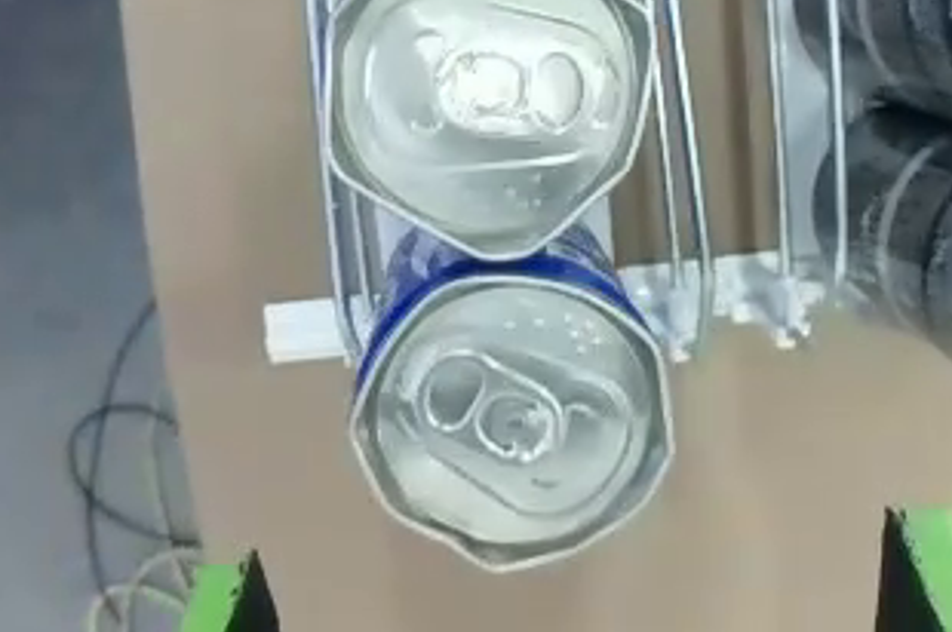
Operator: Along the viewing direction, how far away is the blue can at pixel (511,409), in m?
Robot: roughly 0.18 m
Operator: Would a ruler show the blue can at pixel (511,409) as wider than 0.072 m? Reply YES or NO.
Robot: NO
